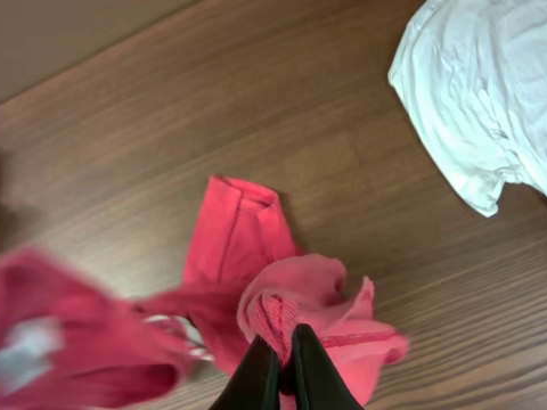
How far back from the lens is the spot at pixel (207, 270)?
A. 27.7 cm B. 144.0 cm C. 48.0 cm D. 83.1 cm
C
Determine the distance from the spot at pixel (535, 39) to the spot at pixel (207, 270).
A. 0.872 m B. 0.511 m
B
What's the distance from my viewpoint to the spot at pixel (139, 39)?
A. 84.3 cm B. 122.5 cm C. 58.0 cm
C
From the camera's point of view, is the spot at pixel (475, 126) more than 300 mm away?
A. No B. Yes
B
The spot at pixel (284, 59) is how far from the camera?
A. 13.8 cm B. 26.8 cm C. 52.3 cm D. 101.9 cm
C
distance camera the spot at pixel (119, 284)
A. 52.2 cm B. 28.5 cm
A
